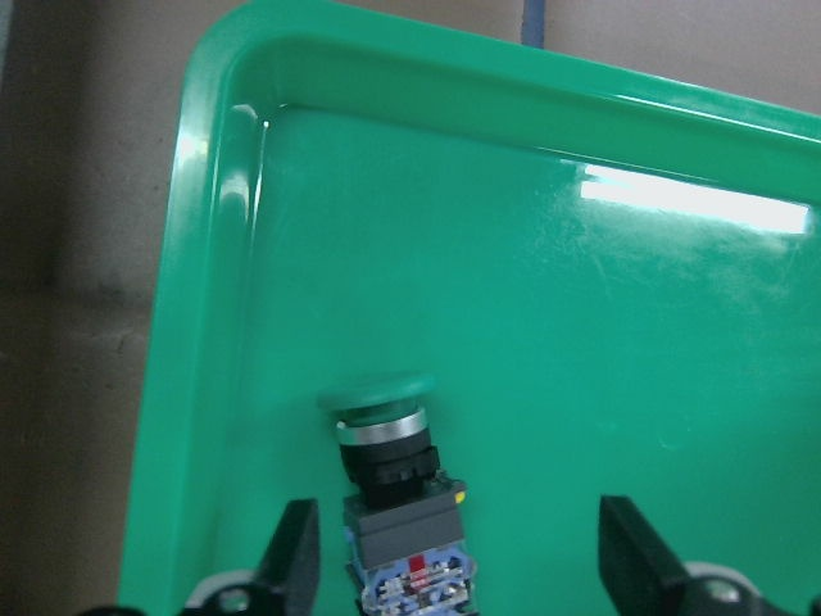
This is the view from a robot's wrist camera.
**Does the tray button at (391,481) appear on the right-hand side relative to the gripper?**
No.

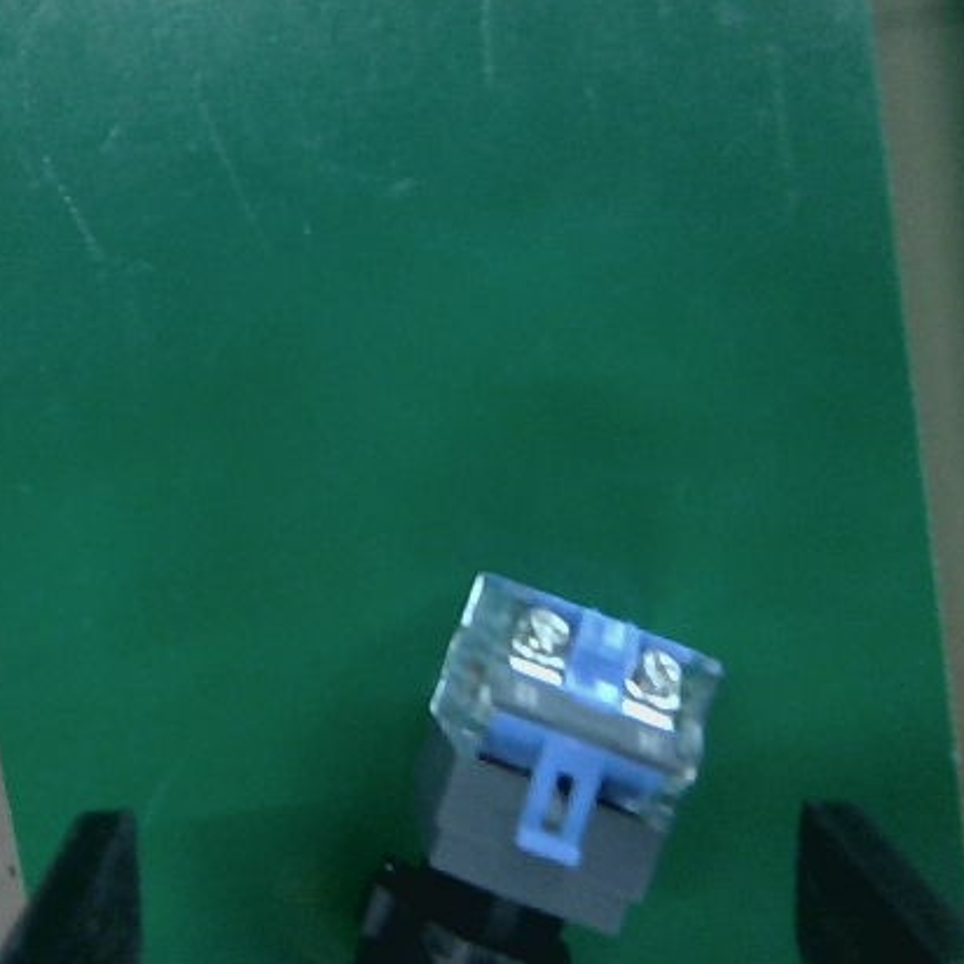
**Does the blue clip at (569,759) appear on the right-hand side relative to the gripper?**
Yes.

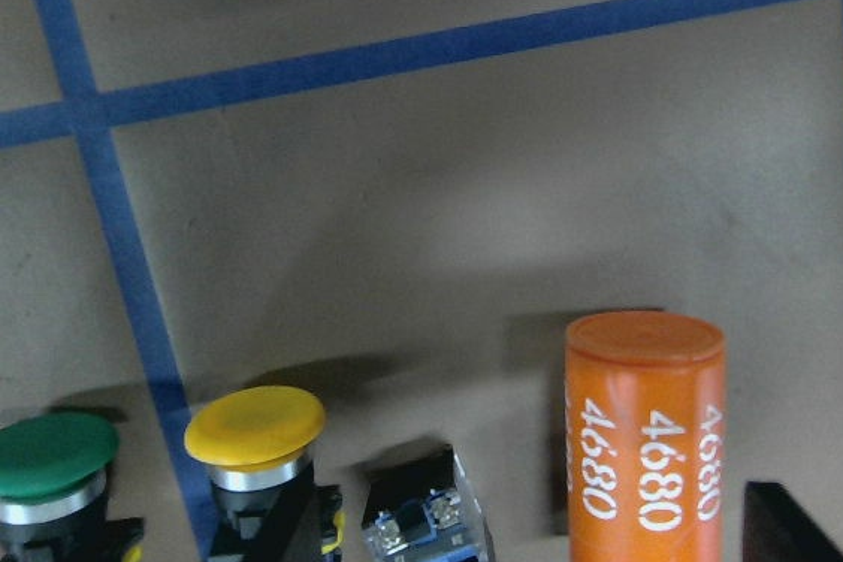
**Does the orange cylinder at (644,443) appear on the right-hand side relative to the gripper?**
Yes.

